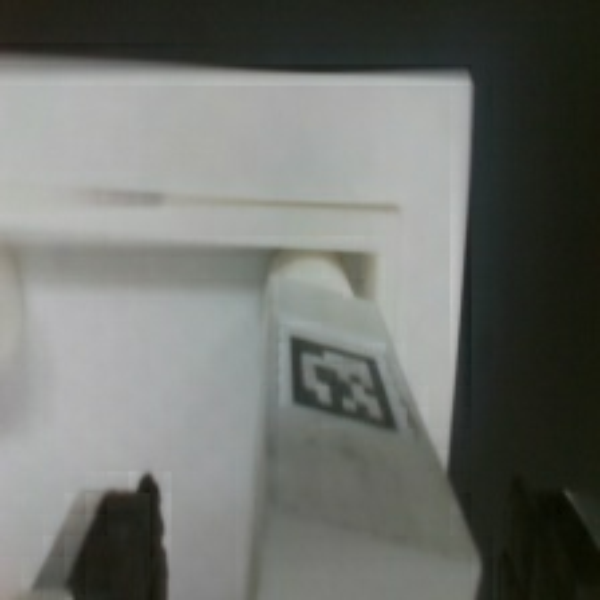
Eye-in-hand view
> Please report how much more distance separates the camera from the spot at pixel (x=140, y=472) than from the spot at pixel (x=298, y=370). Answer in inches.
2.7 inches
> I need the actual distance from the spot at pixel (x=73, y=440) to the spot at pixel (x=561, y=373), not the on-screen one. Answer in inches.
7.4 inches
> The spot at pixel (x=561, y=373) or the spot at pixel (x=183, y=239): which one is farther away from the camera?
the spot at pixel (x=561, y=373)
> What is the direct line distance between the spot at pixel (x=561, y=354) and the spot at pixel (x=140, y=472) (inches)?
6.5 inches
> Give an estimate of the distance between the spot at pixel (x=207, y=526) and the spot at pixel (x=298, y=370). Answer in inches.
3.6 inches
